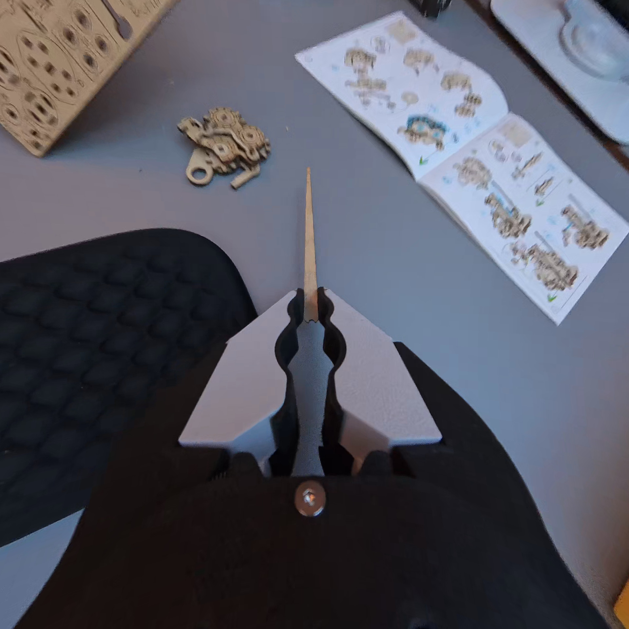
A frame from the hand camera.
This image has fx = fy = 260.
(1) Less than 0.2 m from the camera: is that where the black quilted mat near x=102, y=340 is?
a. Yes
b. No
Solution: a. Yes
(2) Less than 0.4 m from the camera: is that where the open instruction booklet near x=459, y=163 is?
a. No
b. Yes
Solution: b. Yes
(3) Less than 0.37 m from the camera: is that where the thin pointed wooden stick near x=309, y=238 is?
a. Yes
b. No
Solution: a. Yes
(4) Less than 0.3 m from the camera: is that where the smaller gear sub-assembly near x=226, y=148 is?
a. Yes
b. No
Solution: a. Yes
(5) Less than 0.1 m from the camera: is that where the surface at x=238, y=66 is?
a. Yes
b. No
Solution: b. No
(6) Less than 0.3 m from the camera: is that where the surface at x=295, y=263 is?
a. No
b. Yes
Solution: b. Yes
